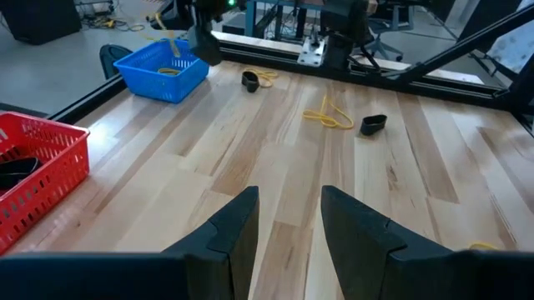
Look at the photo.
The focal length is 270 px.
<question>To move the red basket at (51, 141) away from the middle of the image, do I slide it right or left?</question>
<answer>left</answer>
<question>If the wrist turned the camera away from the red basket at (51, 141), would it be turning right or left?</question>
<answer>right</answer>
